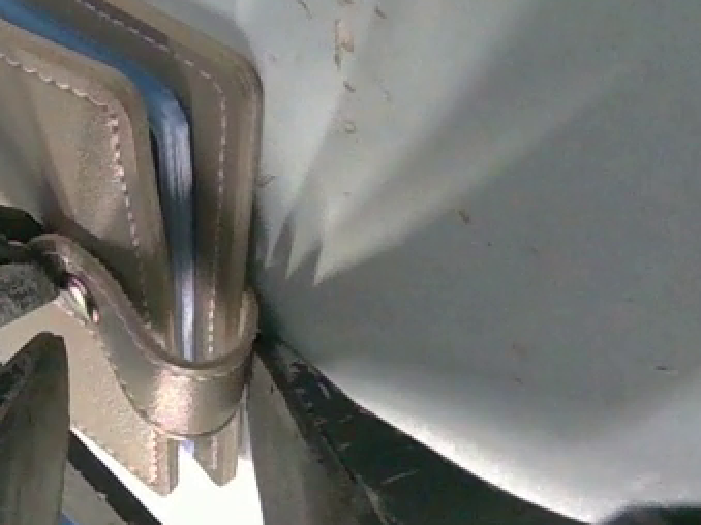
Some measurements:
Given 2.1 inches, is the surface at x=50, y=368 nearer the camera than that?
No
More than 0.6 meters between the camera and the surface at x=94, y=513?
No
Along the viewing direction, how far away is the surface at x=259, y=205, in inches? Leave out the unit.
5.0
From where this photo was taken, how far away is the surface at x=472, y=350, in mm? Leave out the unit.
114
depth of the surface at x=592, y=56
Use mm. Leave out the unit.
82
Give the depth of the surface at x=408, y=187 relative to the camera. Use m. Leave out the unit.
0.105
